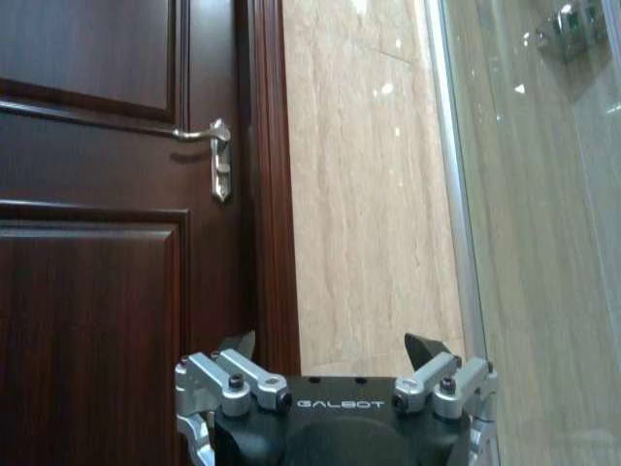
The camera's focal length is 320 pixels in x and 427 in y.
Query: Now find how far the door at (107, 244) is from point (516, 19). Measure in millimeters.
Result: Approx. 985 millimeters.
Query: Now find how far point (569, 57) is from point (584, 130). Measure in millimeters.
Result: Approx. 126 millimeters.
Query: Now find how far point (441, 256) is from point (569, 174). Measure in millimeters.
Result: Approx. 294 millimeters.
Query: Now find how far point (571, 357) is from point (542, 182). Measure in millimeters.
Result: Approx. 282 millimeters.
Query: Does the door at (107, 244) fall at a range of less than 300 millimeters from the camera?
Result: Nope.
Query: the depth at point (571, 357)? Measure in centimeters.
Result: Approx. 63 centimeters.
